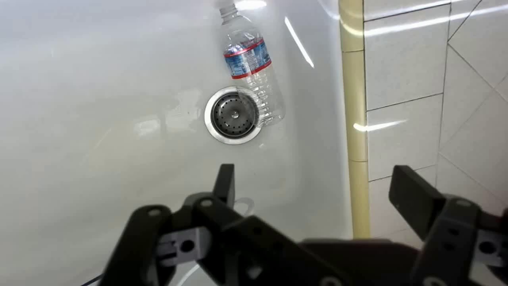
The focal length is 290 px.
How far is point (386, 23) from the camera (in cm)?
39.0
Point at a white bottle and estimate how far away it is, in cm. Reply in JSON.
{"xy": [247, 58], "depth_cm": 43.2}
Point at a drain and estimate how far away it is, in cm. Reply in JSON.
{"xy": [231, 117], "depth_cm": 49.4}
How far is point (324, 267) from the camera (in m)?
0.073
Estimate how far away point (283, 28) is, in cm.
43.2
